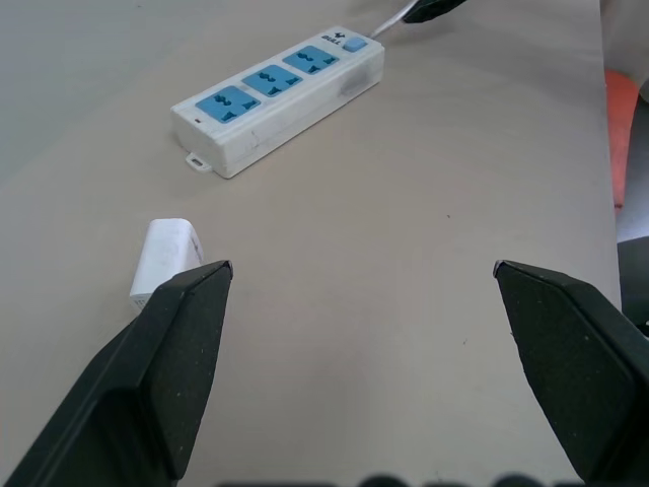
Q: Give the depth of the spot at (x=164, y=257) relative to the camera.
a: 119mm
b: 188mm
A: b
Q: Determine the distance from the spot at (x=392, y=214) to the spot at (x=164, y=257).
a: 78mm
b: 135mm
A: b
Q: How far away from the viewer does the spot at (x=589, y=250) sit?
a: 236mm
b: 359mm
A: a
Q: Of the spot at (x=350, y=46) and the spot at (x=392, y=214), which lies nearer to the camera?
a: the spot at (x=350, y=46)
b: the spot at (x=392, y=214)
A: b
Q: how far the spot at (x=253, y=197) from the spot at (x=262, y=83)
a: 87mm
b: 52mm
c: 145mm
A: a
